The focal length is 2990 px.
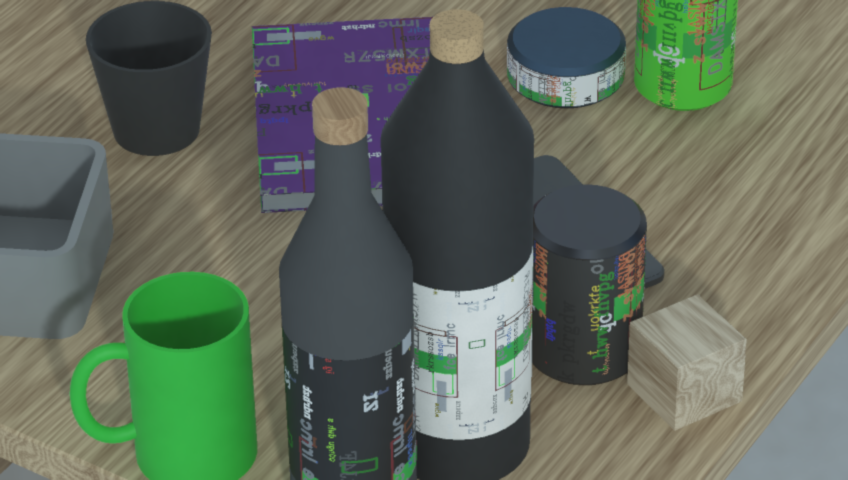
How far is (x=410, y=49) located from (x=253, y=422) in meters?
0.427

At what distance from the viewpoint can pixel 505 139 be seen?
168.4cm

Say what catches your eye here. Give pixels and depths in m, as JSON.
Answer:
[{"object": "bottle", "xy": [347, 316], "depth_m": 1.668}]

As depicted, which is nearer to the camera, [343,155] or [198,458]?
[343,155]

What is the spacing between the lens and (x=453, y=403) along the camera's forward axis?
1.780m

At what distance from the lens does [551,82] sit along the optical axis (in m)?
2.112

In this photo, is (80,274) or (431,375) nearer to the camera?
(431,375)

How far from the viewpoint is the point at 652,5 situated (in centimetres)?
207.6

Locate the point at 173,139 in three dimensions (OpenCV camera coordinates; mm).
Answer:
(-174, -70, 2084)

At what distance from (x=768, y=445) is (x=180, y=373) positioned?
4.283ft

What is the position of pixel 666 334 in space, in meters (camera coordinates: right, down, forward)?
(0.150, 0.059, 1.854)

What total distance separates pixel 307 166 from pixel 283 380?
0.673 feet

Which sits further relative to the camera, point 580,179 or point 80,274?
point 580,179

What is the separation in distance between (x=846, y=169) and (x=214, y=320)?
1.622 ft

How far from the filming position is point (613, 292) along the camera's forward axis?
184.7 centimetres

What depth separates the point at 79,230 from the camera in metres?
1.916

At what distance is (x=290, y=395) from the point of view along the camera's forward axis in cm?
173.2

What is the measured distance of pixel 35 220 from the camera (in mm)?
2030
